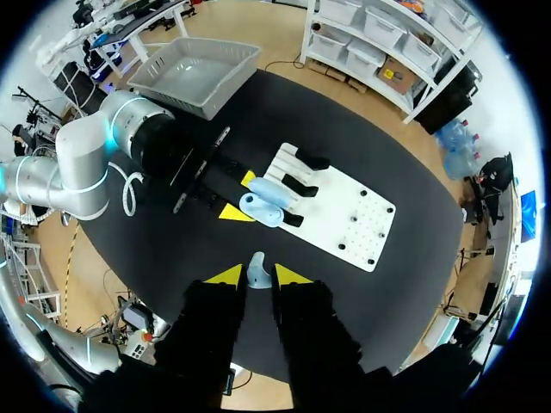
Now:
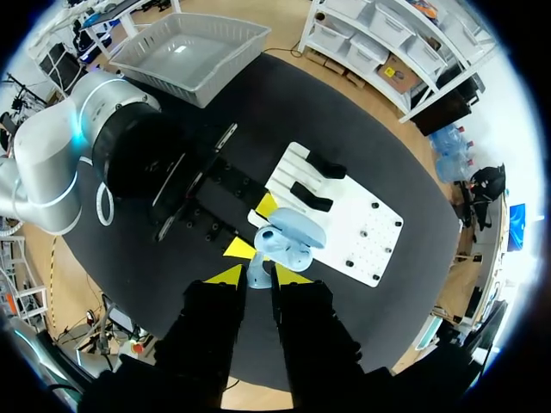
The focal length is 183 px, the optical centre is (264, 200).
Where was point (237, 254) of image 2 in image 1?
[232, 217]
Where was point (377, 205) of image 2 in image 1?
[365, 192]
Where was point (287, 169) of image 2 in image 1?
[280, 165]
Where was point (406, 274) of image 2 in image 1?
[405, 261]
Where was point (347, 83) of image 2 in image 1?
[349, 89]
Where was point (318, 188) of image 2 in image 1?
[308, 180]
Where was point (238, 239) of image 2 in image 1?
[229, 204]
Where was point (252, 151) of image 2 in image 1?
[251, 152]
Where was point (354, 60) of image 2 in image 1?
[353, 66]
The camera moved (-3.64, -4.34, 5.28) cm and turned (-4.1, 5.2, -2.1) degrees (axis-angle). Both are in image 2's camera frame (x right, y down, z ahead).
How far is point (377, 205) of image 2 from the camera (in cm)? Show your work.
Same point in image 1: (365, 192)
Lens distortion: too large to triangulate
Estimated depth ≈ 30.0 cm
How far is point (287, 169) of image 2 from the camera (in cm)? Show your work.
Same point in image 1: (280, 165)
Lens distortion: small
With the camera's turn undone = (280, 165) rotated by (4.1, -5.2, 2.1) degrees = (265, 152)
Shift in x = 265 − 287 = -22 px
Pixels from centre = 265 − 264 = 1 px
Depth = (focal length × move right − pixels from centre × move ahead) / shift = (183 × (-3.64) − 1 × 5.28) / (-22) = (-666.12 − 5.28) / (-22) = -671.4 / (-22) = 30.5 cm
